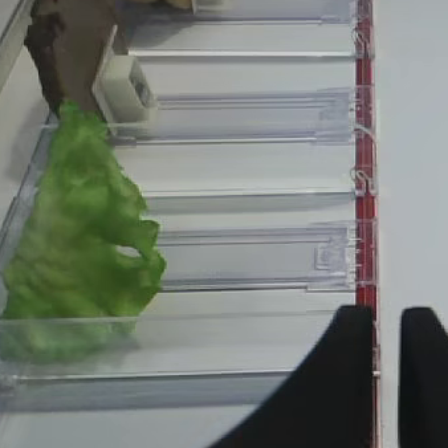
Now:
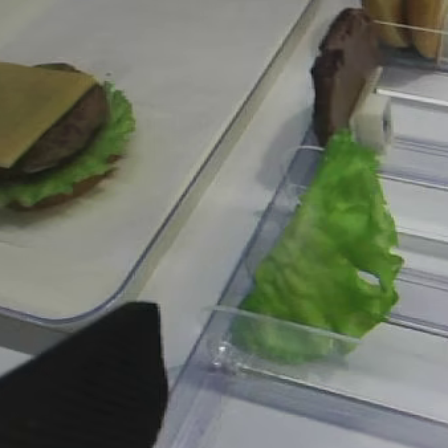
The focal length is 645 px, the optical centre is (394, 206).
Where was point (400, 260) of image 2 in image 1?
[155, 224]
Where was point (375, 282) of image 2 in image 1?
[136, 254]
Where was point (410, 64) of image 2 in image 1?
[166, 18]
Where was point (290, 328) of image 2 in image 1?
[58, 324]
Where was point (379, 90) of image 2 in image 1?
[130, 52]
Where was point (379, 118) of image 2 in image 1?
[128, 81]
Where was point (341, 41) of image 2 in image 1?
[54, 4]
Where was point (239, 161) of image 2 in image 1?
out of view
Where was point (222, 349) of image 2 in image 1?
out of view
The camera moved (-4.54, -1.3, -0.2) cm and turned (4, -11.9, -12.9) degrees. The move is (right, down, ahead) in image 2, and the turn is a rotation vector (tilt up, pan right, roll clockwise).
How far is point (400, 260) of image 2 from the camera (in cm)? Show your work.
Same point in image 1: (155, 224)
Lens distortion: small
Corrected for the turn = (155, 224) rotated by (-4, 11.9, 12.9) degrees = (294, 230)
Parallax in x = 294 − 400 = -106 px
Pixels from centre = 294 − 394 = -100 px
Depth = (focal length × move right − pixels from centre × move ahead) ÷ parallax = (645 × (-4.54) − (-100) × (-0.2)) ÷ (-106) = (-2928.3 − 20) ÷ (-106) = -2948.3 ÷ (-106) = 27.8 cm
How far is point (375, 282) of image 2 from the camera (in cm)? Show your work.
Same point in image 1: (136, 254)
Lens distortion: small
Corrected for the turn = (136, 254) rotated by (-4, 11.9, 12.9) degrees = (271, 254)
Parallax in x = 271 − 375 = -104 px
Pixels from centre = 271 − 394 = -123 px
Depth = (focal length × move right − pixels from centre × move ahead) ÷ parallax = (645 × (-4.54) − (-123) × (-0.2)) ÷ (-104) = (-2928.3 − 24.6) ÷ (-104) = -2952.9 ÷ (-104) = 28.4 cm
